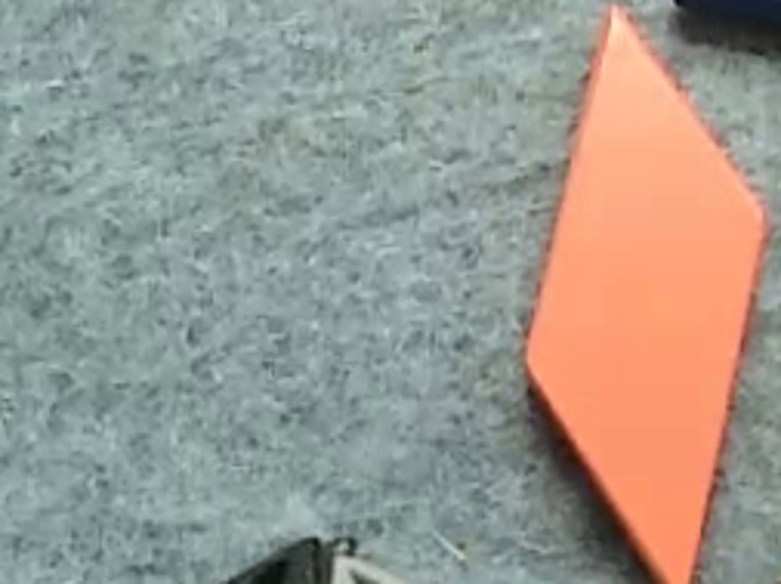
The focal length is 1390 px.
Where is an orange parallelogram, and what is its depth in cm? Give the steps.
Location: (649, 329)
Endpoints: (540, 284), (748, 329)
Size in the image = √((748 - 540)² + (329 - 284)²) = 213 px
True size ≈ 2.6 cm
Depth = focal length · true size / size in the image = 1390 · 2.6 / 213 = 17.0 cm
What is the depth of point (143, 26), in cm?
19.2
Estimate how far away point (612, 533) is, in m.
0.176
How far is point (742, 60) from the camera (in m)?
0.185
